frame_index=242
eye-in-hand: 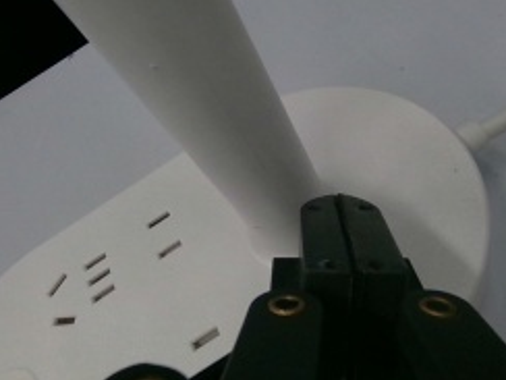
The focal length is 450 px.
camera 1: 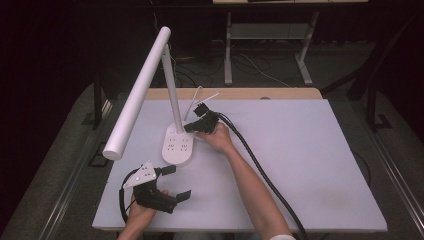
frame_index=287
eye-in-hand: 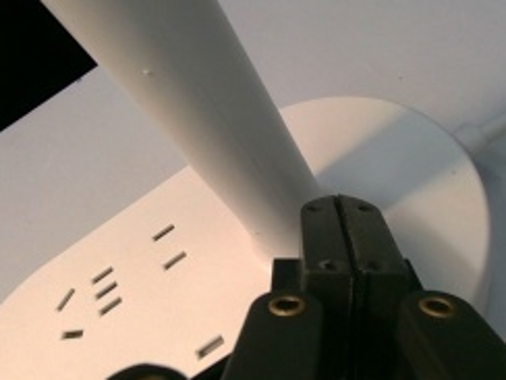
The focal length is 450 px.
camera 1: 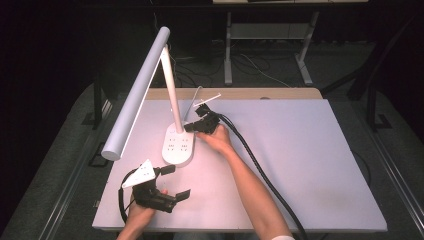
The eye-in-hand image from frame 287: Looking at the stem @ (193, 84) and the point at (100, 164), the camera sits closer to the stem @ (193, 84).
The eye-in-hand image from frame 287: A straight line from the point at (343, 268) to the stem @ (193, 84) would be 39 mm long.
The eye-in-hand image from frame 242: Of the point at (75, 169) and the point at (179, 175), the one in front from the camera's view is the point at (179, 175).
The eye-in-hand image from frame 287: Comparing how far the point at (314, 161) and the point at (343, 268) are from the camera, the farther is the point at (314, 161).
